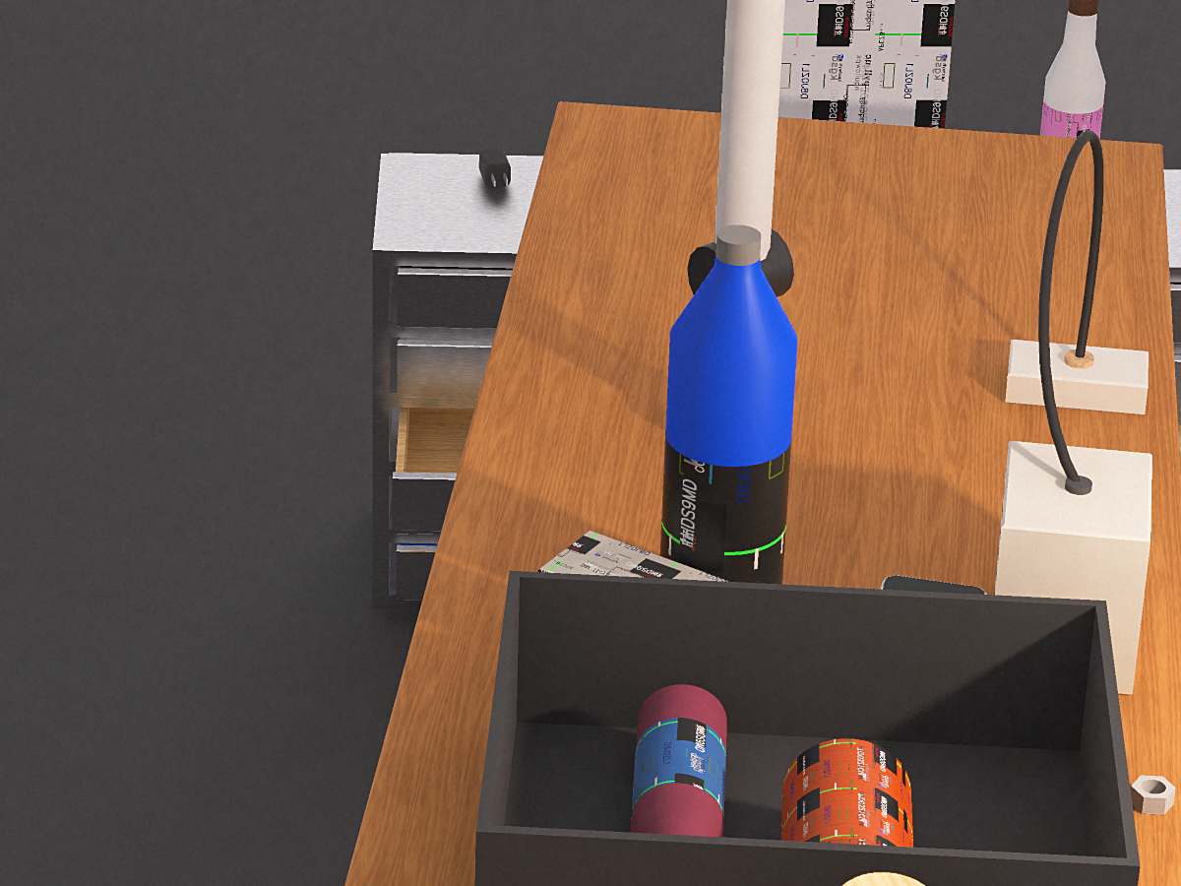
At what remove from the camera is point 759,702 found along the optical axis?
2.597 m

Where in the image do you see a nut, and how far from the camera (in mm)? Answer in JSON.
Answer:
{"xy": [1152, 794], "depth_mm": 2543}

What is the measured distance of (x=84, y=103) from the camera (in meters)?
5.027

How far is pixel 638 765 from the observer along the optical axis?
2.500 m

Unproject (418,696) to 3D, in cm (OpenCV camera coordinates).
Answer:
(-11.9, 17.6, 264.4)

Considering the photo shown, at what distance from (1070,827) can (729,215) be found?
1.909 ft

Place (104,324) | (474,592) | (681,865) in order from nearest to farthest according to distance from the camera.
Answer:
(681,865)
(474,592)
(104,324)

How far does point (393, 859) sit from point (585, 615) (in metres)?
0.218

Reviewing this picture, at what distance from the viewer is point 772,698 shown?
2595 mm

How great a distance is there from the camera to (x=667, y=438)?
265.0 cm

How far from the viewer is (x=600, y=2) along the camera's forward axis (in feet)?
17.608

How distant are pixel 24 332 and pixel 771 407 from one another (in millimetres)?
2028

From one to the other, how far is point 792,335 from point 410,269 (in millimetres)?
1206

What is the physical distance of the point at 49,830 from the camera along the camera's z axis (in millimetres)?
3617

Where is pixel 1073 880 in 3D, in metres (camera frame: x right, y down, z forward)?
(0.291, 0.264, 2.300)

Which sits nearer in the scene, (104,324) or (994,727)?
(994,727)

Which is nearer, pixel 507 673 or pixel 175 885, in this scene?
pixel 507 673

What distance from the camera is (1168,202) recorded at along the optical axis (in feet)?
12.830
